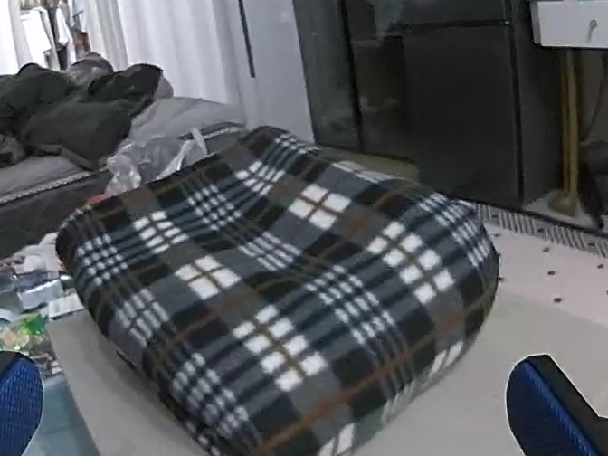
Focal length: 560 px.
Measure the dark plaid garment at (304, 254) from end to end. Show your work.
True span ≈ 19.8 cm
Opposite edges: (152, 386), (394, 177)
Span in pixels = √((394 - 152)² + (386 - 177)²) = 320 px
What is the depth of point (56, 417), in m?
0.59
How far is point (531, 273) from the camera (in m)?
1.32
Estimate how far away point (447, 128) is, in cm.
186.5
